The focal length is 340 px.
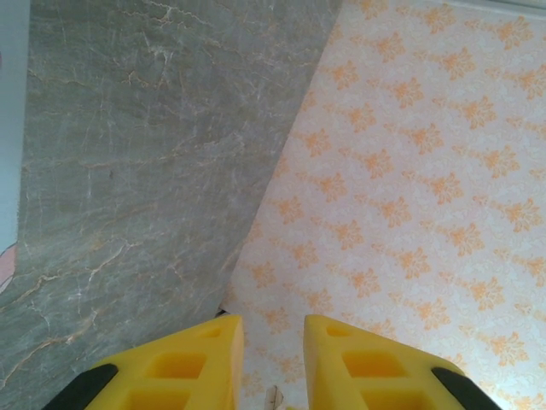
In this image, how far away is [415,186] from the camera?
1.986 feet

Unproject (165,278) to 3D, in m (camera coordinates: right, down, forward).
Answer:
(-0.124, 0.087, 0.401)

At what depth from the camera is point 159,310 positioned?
418mm

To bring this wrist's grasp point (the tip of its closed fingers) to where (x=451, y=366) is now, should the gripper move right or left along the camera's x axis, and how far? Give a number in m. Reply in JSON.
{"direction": "right", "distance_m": 0.034}

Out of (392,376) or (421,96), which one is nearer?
(392,376)

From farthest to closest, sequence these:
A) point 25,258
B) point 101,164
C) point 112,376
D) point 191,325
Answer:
point 191,325 → point 101,164 → point 25,258 → point 112,376

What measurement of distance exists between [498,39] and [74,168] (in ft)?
2.256

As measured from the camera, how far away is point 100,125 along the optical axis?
236 mm

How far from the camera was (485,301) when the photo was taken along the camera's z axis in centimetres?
56.1

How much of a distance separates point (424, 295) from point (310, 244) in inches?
8.72

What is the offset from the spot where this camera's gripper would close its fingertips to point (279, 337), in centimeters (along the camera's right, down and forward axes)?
(2.0, 22.7, 57.0)

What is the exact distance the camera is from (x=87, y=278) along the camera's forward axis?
11.14 inches

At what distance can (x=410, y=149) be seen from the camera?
2.006 ft

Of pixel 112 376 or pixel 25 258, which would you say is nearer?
pixel 112 376

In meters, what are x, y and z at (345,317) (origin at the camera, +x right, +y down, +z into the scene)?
(0.145, 0.209, 0.628)

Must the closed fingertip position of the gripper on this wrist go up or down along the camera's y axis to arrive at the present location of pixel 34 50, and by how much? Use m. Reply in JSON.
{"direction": "up", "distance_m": 0.119}

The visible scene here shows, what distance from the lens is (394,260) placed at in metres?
0.609

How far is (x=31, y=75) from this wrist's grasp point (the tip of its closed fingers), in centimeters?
19.3

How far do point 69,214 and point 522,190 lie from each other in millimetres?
648

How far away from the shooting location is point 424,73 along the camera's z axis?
2.005ft

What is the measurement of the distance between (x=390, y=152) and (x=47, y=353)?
0.580 metres

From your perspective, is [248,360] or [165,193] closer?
[165,193]

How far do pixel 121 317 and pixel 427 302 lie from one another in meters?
0.499

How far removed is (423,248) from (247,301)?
353 millimetres

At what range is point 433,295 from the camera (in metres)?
0.586

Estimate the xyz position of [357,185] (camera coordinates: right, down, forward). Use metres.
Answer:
(0.169, -0.038, 0.636)

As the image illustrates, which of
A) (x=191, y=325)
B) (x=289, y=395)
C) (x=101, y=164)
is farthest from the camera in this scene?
(x=289, y=395)
